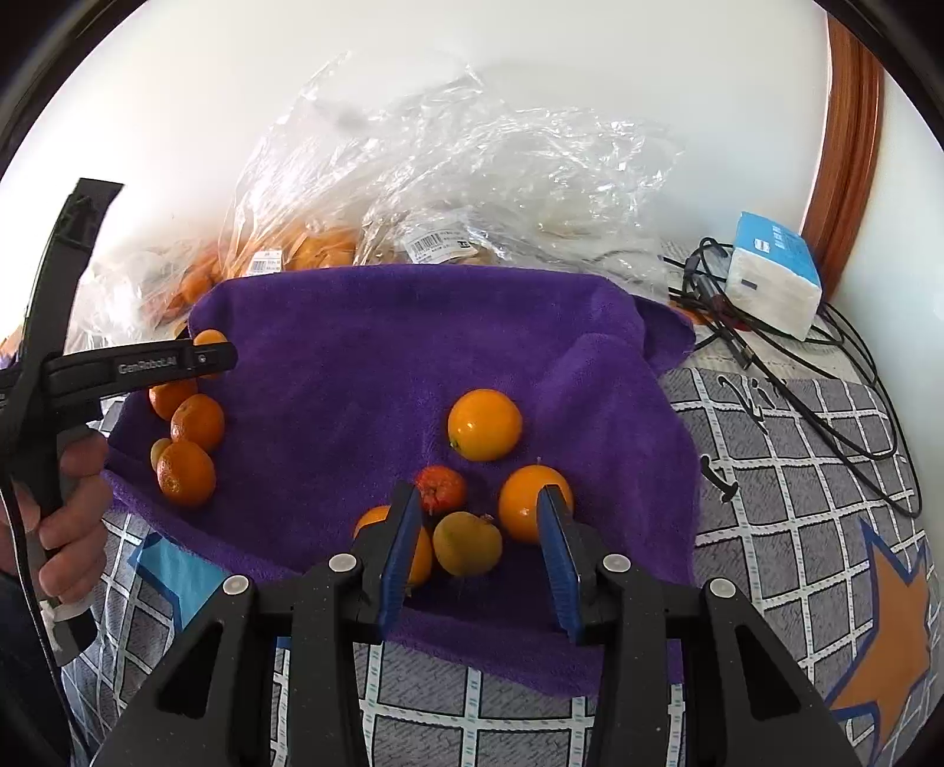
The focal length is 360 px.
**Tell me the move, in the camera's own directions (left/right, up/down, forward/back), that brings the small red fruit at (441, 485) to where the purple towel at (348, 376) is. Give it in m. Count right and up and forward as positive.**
[-0.065, 0.051, 0.067]

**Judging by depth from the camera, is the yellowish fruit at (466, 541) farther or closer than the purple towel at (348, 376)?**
closer

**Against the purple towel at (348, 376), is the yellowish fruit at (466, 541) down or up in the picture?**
down

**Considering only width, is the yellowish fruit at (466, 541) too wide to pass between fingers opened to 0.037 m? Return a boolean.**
false

